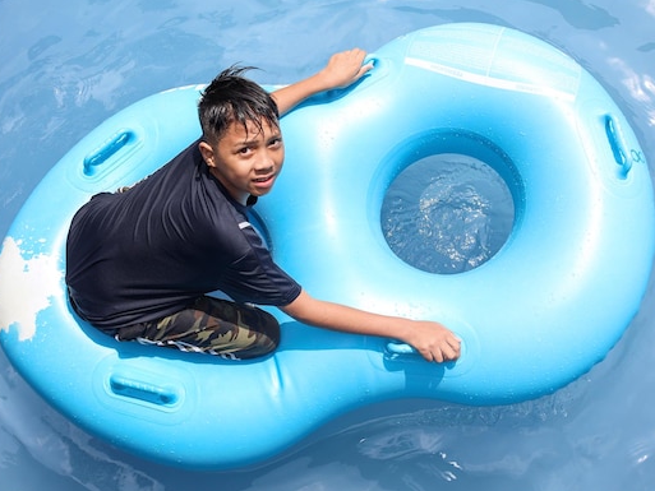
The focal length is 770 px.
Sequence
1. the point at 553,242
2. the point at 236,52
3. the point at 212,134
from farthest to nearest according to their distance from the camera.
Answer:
the point at 236,52, the point at 553,242, the point at 212,134

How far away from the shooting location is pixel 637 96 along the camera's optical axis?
285cm

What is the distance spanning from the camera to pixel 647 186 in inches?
83.1

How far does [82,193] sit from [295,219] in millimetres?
624

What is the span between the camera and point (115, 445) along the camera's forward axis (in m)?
2.14

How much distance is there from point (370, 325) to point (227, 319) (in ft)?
1.29

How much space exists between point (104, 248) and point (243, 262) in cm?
35

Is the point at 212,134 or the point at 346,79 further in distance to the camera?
the point at 346,79

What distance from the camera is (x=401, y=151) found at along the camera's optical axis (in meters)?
2.23

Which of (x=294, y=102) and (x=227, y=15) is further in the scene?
(x=227, y=15)

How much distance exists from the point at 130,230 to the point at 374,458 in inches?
46.3

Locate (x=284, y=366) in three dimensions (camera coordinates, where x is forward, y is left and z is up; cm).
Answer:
(208, 12, -33)

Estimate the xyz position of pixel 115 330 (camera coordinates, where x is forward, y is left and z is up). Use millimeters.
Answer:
(1989, 544, -219)

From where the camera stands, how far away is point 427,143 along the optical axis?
7.43 ft

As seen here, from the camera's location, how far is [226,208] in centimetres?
173

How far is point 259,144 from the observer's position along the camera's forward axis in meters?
1.72

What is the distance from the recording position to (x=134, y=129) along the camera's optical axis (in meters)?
2.27

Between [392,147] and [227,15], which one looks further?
[227,15]

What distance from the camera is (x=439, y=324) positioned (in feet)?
6.55

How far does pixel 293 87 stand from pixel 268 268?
618 millimetres

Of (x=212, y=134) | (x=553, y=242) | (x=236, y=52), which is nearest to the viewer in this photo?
(x=212, y=134)

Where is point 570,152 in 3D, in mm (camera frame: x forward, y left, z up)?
(2080, -658, 253)

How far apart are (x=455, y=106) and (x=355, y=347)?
0.75 meters
